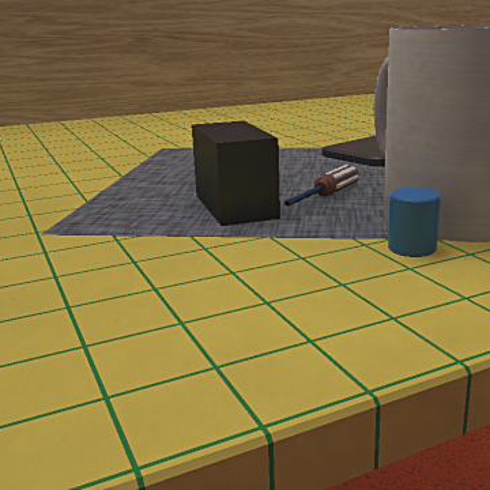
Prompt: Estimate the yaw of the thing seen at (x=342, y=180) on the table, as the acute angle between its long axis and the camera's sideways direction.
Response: 54 degrees

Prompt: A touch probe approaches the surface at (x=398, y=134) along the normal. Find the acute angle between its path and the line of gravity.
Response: 90 degrees

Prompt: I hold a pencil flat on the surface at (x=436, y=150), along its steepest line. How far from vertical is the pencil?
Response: 0 degrees

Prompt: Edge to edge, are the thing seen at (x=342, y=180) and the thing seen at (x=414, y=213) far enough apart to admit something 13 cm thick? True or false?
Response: False

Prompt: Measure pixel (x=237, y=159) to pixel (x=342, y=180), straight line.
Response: 10 cm

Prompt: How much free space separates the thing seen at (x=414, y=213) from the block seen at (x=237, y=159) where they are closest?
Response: 8 cm

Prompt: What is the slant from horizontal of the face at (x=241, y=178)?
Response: 90 degrees

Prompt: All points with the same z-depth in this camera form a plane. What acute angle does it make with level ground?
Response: 70 degrees

